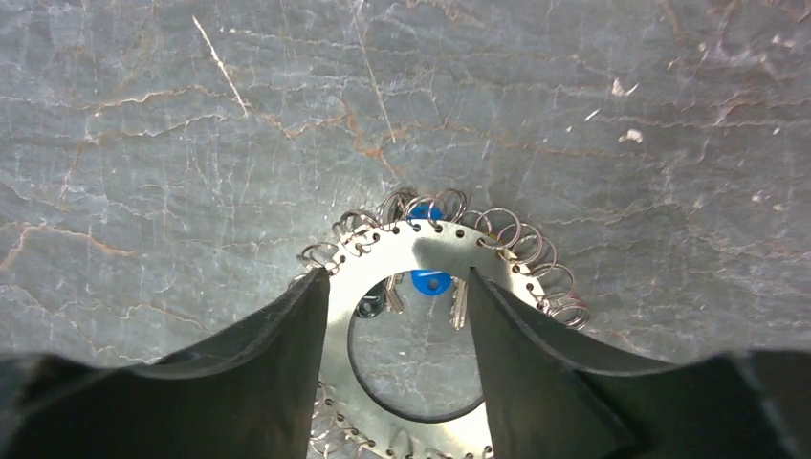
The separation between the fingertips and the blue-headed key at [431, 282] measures 7.9 cm.
